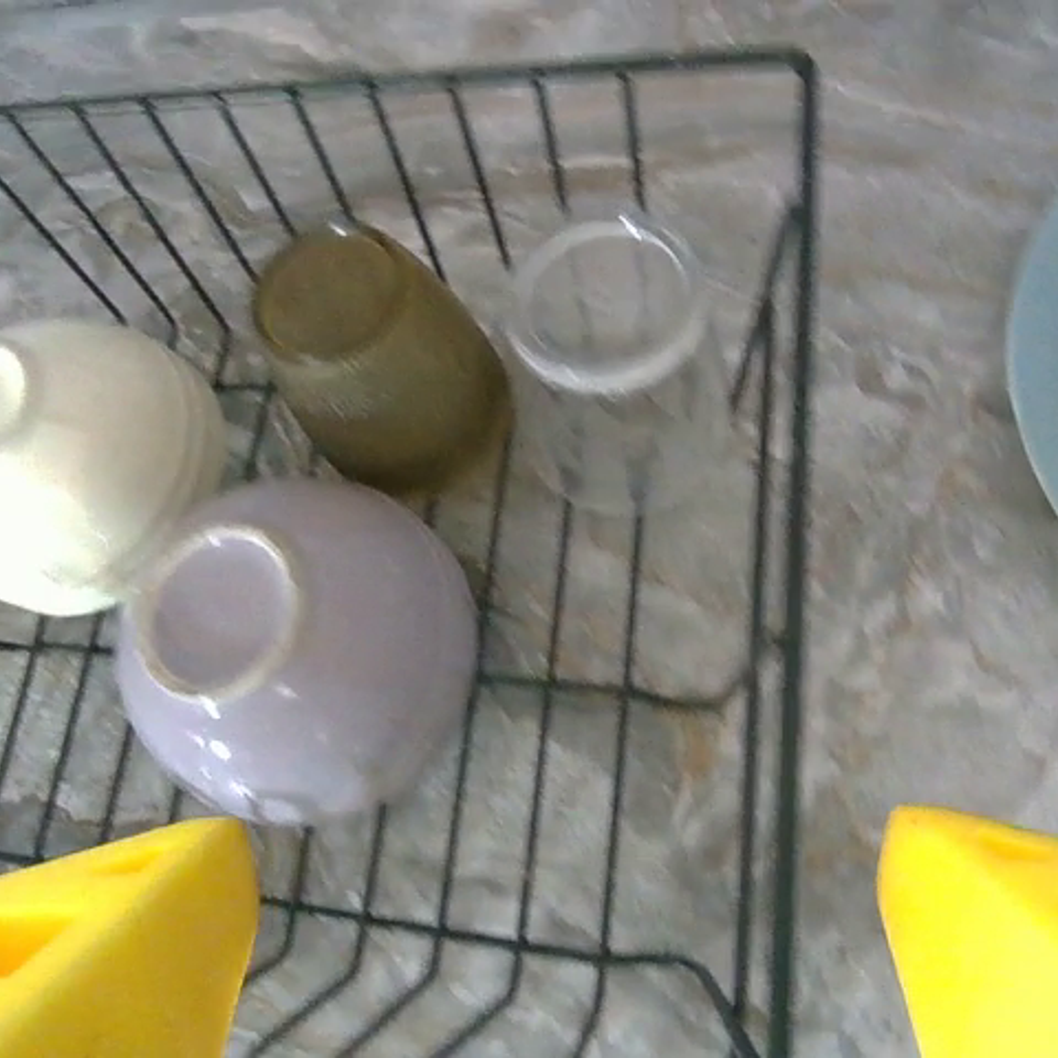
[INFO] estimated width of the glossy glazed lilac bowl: 100 millimeters
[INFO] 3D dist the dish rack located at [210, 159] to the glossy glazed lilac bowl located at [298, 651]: 300 millimeters
